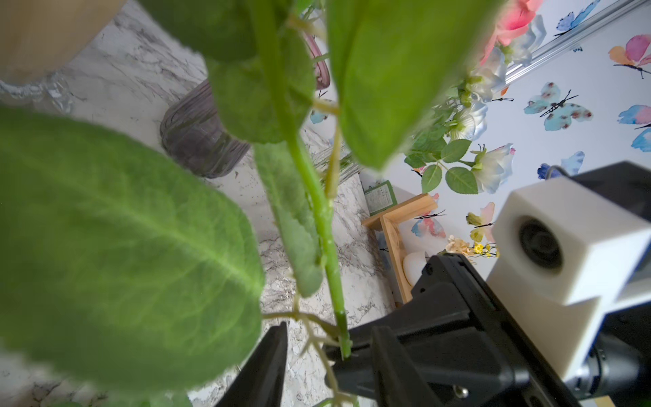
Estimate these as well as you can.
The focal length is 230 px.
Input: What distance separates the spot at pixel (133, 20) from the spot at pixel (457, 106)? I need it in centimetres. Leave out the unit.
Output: 55.5
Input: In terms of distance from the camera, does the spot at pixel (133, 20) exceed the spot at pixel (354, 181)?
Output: nope
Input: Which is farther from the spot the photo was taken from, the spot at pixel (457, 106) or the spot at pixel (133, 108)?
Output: spot at pixel (457, 106)
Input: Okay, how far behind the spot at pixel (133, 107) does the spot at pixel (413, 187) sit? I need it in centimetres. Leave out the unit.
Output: 56.0
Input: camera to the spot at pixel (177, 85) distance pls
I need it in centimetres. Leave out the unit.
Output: 35.3
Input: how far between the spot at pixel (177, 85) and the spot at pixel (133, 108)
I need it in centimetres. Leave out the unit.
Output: 9.1
